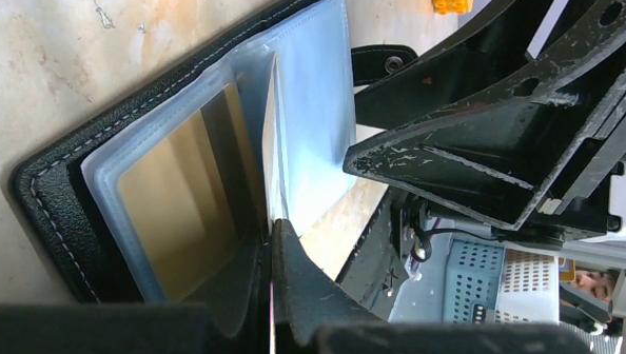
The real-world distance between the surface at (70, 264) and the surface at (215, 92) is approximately sixty-five millimetres.
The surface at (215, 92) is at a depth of one hundred thirty-five millimetres.
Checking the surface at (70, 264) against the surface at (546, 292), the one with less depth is the surface at (70, 264).
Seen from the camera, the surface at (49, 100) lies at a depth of eighty-nine millimetres.
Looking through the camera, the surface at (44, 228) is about eighty-eight millimetres away.
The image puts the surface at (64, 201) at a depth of ninety-one millimetres.
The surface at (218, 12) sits one hundred thirty-nine millimetres from the camera.
